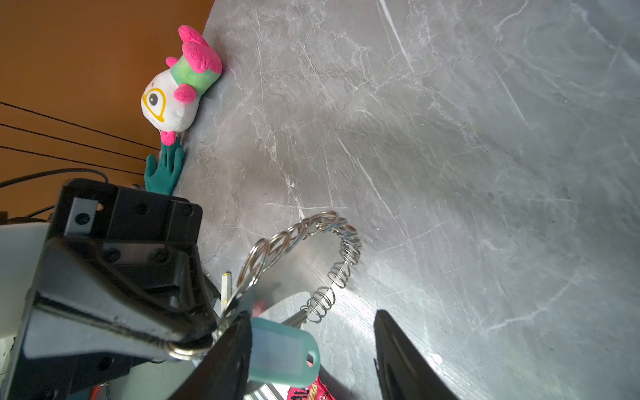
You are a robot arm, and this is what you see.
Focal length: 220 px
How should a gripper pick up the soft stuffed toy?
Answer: Grip its body and squeeze gently
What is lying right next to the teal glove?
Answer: A plush fish toy
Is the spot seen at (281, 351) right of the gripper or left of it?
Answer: left
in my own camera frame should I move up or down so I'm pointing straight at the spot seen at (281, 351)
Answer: down
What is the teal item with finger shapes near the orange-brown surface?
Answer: A glove
